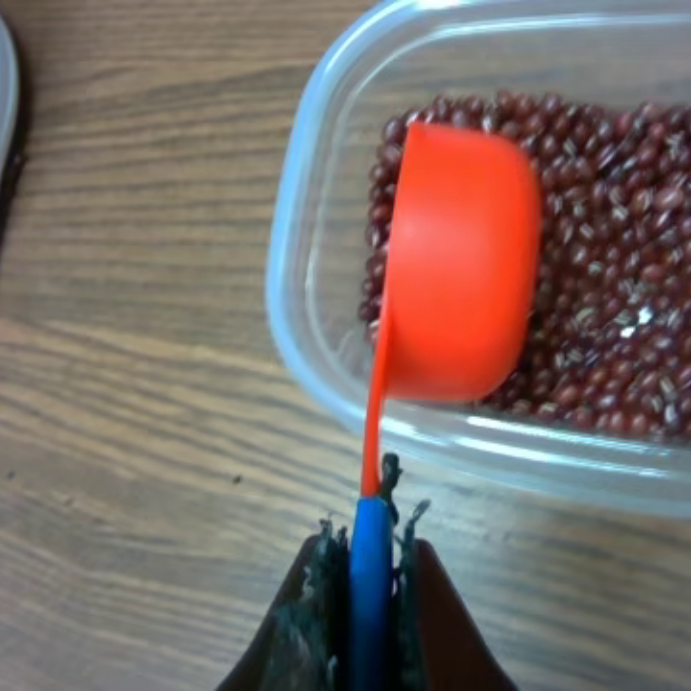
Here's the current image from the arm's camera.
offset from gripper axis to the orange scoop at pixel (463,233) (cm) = 1.5 right, 4.0 up
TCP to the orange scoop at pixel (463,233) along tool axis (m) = 0.048
